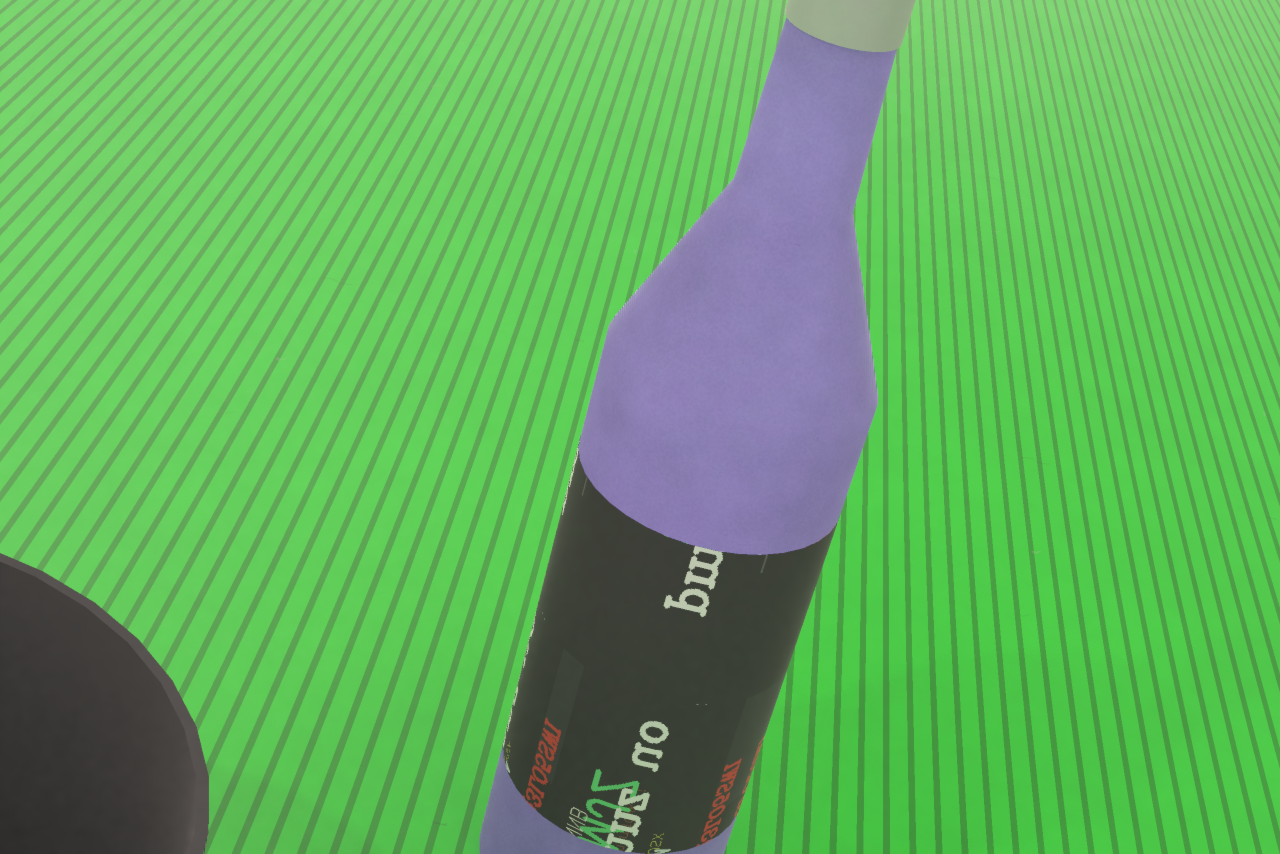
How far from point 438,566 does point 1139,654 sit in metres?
0.287

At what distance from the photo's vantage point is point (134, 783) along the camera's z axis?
50.1 centimetres

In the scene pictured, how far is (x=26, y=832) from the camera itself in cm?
54.2

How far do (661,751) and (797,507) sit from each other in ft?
0.286

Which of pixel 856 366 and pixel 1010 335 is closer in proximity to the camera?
pixel 856 366

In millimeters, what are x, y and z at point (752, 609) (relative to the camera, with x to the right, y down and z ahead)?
(31, 50, 535)

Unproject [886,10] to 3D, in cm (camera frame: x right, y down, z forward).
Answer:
(5.9, -9.9, 46.9)

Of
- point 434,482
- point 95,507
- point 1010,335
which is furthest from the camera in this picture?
point 1010,335

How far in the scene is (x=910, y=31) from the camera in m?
1.408

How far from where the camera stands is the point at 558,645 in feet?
1.835

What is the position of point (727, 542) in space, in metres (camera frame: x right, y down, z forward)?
(0.023, 0.030, 0.520)

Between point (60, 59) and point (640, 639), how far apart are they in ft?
2.104

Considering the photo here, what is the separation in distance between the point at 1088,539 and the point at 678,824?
35.3 cm

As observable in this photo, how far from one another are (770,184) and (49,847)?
266 millimetres

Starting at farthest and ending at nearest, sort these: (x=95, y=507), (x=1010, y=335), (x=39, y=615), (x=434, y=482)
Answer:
(x=1010, y=335) > (x=434, y=482) > (x=95, y=507) > (x=39, y=615)

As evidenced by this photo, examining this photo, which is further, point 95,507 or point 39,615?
point 95,507

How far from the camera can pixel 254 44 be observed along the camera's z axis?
3.670ft

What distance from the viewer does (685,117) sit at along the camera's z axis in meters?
1.174

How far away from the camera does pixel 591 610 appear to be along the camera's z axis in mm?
545

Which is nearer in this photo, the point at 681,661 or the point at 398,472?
the point at 681,661

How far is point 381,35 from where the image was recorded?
1.174 meters

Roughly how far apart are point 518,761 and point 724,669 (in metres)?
0.080

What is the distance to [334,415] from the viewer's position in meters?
0.813
